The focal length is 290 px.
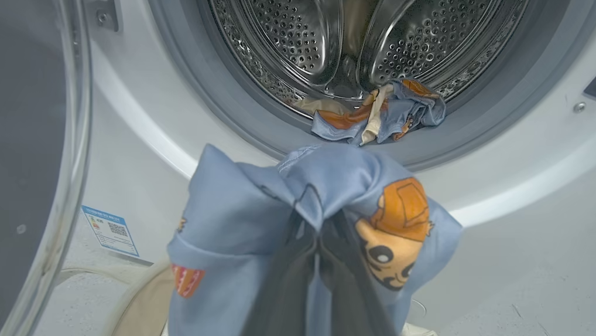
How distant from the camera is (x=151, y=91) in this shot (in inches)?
11.47

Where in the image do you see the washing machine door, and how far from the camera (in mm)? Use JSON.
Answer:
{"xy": [11, 142], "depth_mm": 184}

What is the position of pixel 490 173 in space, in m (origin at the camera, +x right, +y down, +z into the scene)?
(0.194, 0.006, 0.267)

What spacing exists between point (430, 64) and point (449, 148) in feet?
1.206

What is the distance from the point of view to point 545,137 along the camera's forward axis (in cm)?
23.1

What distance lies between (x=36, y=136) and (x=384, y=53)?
1.754 feet

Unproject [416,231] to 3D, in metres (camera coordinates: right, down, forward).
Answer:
(0.042, 0.023, 0.097)

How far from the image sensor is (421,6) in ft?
1.595

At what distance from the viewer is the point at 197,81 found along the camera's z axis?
0.901ft

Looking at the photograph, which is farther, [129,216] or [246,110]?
[129,216]

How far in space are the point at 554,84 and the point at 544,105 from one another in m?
0.021

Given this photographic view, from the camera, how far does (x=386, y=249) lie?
0.095 meters

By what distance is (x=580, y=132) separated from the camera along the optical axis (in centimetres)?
21.7

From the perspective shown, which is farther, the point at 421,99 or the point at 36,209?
the point at 421,99

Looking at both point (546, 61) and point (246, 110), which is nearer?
point (546, 61)

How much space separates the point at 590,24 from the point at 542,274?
0.754 meters

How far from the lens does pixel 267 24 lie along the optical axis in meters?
0.559

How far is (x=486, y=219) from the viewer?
280mm
